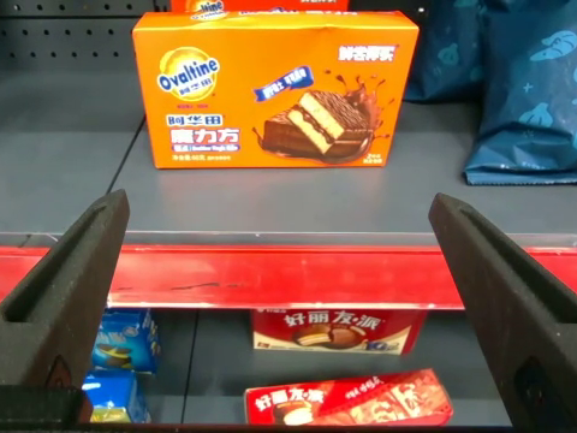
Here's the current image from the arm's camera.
> How far from the camera would you say the spot at (x=305, y=249) is? In mm, please. Digits only.
242
> Let me know the depth of the spot at (x=150, y=88). In mm, please. Digits only.
258
> Judging from the image, how far is the orange box seen at (x=274, y=89) from the spot at (x=132, y=351)? In mm, please. Digits only.
433
> checking depth order, the orange box seen at (x=274, y=89) or the spot at (x=516, y=306) nearer the camera?
spot at (x=516, y=306)
